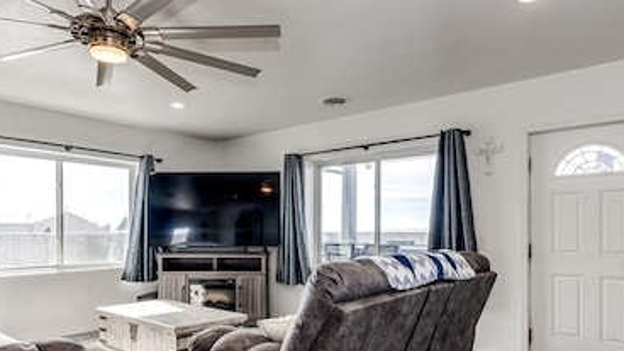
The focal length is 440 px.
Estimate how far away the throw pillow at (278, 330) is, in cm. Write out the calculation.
Endpoints: (256, 325), (295, 319)
Actual size ≈ 18.3 cm
Apparent size = √((295 − 256)² + (325 − 319)²) = 39 px
Depth = focal length × actual size / apparent size = 440 × 18.3 / 39 = 206.5 cm
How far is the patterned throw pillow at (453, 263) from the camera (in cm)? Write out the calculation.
Endpoints: (425, 254), (475, 274)
Actual size ≈ 30.6 cm
Apparent size = √((475 − 425)² + (274 − 254)²) = 54 px
Depth = focal length × actual size / apparent size = 440 × 30.6 / 54 = 249.3 cm
